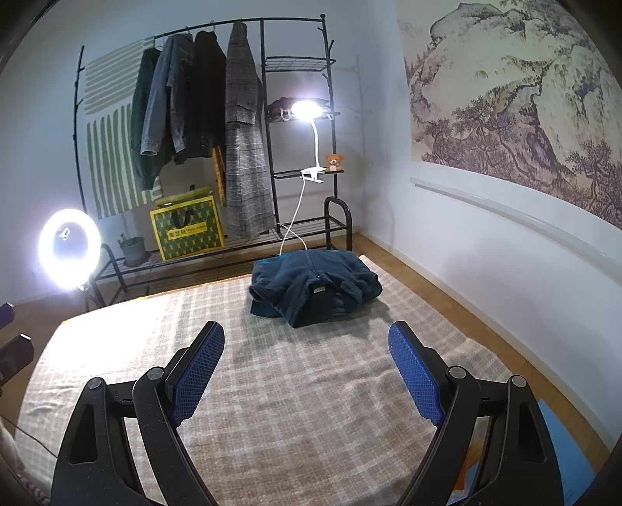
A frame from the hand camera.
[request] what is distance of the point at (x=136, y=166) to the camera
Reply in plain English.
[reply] The picture puts the point at (x=136, y=166) at a depth of 29.0 inches.
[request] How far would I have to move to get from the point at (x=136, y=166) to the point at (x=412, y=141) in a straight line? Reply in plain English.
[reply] Going straight from the point at (x=136, y=166) to the point at (x=412, y=141) covers 52.1 inches.
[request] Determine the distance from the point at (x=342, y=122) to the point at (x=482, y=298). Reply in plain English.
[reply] The direct distance between the point at (x=342, y=122) and the point at (x=482, y=298) works out to 56.5 inches.
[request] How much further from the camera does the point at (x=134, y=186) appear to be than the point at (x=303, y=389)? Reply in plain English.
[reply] The additional distance from the camera to the point at (x=134, y=186), beyond the point at (x=303, y=389), is 24.0 inches.
